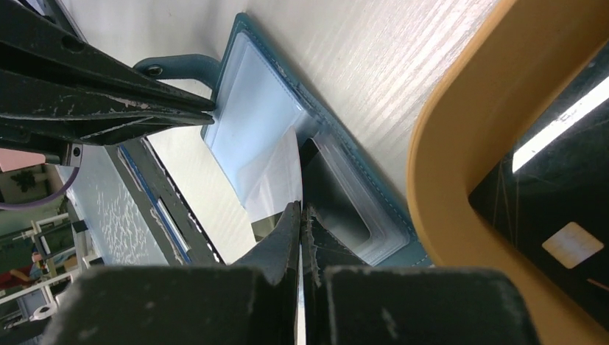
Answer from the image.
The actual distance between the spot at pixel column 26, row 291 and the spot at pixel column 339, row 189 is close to 408.5 cm.
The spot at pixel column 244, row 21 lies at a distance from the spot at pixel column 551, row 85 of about 14.1 cm.
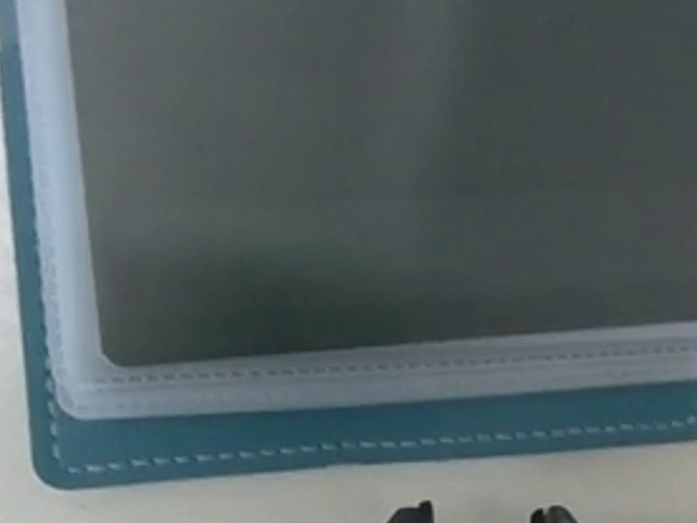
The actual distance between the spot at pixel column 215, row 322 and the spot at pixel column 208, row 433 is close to 1.8 cm.
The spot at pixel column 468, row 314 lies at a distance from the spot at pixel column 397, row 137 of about 2.6 cm.
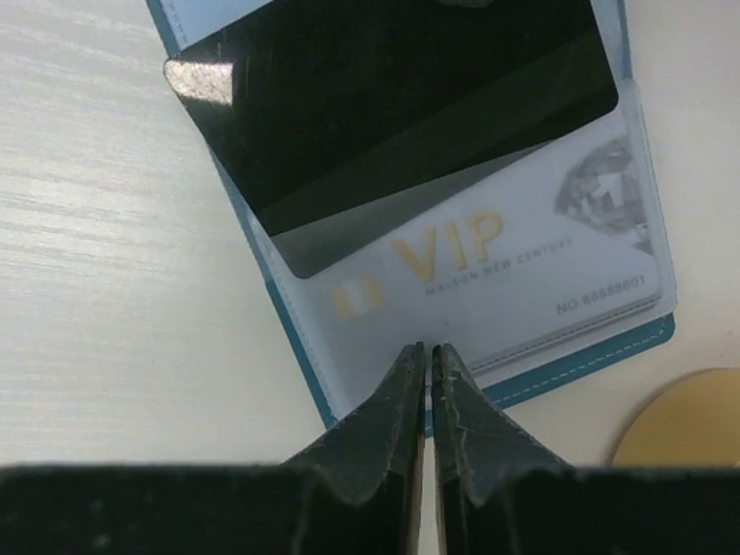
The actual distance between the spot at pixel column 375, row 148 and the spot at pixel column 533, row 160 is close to 3.7 cm.
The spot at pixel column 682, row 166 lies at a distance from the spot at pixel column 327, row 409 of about 11.8 cm.
